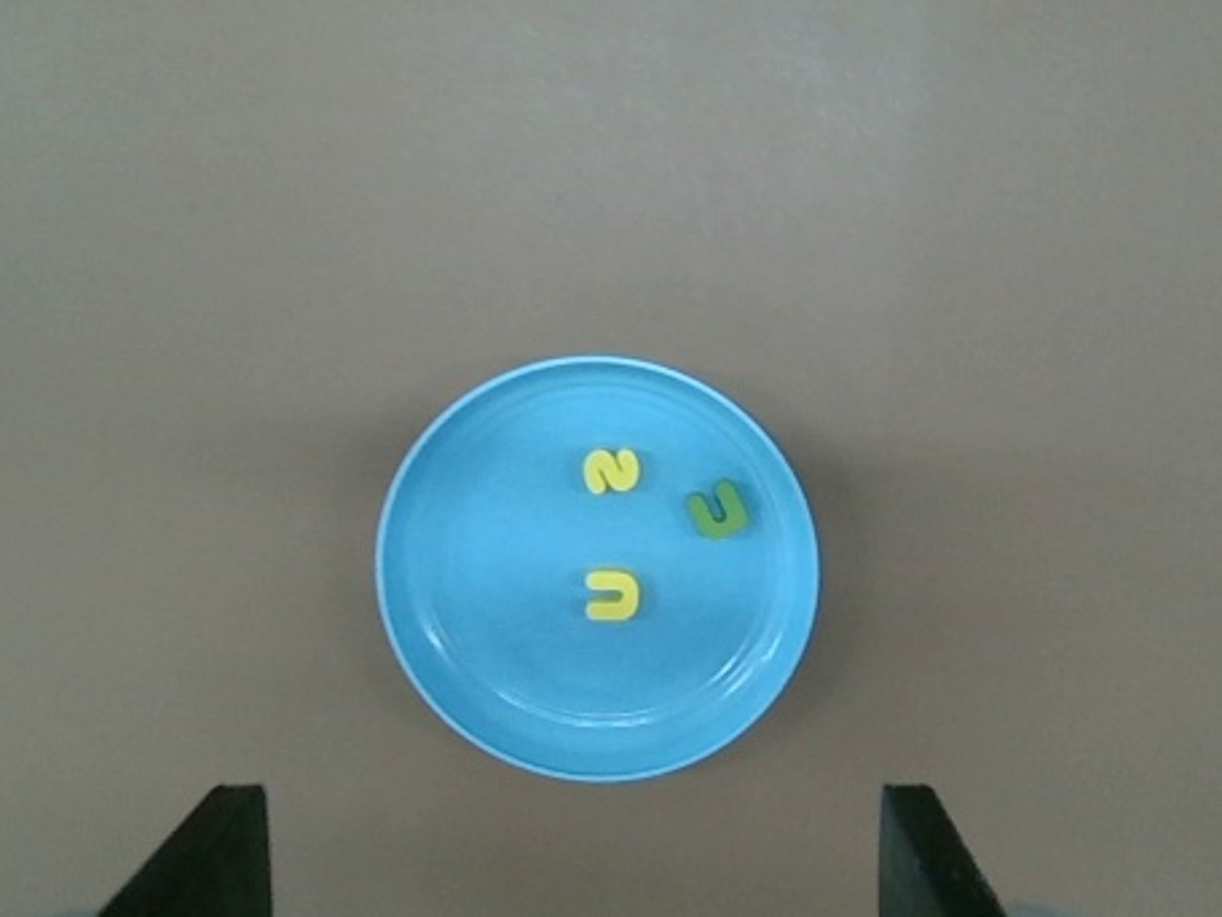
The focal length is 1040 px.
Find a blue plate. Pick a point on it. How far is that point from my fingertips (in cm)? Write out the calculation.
Where the fingertips would meet: at (578, 806), depth ≈ 16.4 cm
Blue plate: at (601, 551), depth ≈ 48.1 cm
Forward = object depth − fingertip depth = 48.1 − 16.4 = 31.7 cm
Right of the fingertips ≈ -0.9 cm
Down from the fingertips ≈ 0.1 cm
Total distance = √(forward² + right² + down²) = √(31.7² + (-0.9)² + 0.1²) = 31.7 cm
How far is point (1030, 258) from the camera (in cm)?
45.9
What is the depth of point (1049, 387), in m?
0.468
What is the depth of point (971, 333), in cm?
46.5
